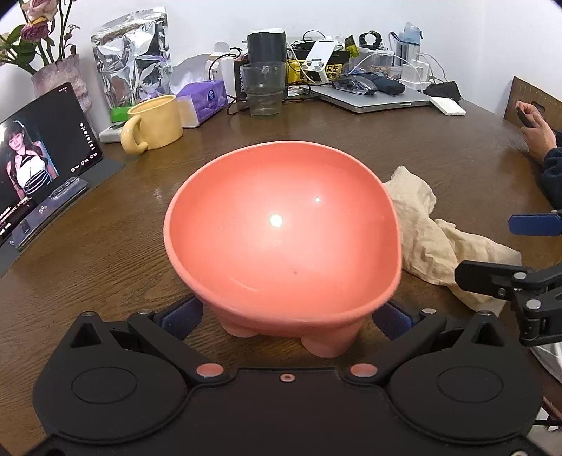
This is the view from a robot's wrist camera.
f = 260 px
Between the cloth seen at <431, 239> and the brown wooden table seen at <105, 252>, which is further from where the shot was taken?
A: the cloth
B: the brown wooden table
B
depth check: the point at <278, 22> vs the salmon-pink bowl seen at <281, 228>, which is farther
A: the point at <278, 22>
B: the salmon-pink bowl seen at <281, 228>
A
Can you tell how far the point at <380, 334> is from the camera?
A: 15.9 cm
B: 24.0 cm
A
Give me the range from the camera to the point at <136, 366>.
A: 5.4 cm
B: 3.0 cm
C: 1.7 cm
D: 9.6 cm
A
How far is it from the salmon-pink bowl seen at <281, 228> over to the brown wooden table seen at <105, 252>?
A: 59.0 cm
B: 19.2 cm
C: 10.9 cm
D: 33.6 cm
B
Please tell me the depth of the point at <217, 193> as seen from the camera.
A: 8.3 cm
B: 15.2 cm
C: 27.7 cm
B
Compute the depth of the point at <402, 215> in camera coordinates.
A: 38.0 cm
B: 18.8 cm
B
